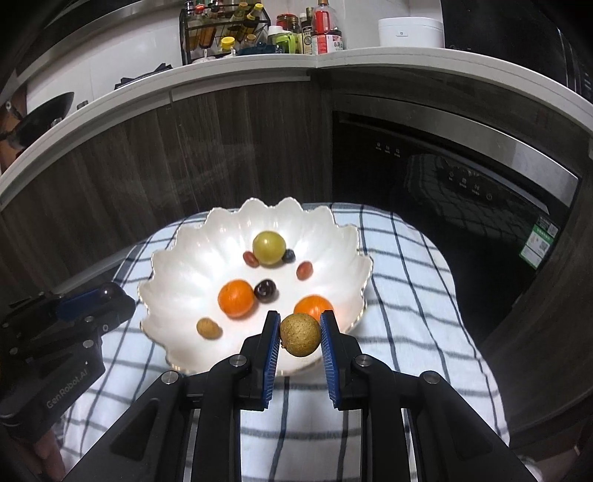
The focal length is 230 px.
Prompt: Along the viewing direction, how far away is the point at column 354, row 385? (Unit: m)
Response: 0.065 m

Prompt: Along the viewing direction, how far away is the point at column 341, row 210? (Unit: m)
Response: 0.440 m

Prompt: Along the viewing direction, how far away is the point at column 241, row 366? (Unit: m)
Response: 0.070 m

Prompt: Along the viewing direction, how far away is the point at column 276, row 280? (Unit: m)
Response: 0.314 m

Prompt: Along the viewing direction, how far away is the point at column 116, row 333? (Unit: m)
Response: 0.245 m

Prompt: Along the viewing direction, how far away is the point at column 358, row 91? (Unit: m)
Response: 0.422 m

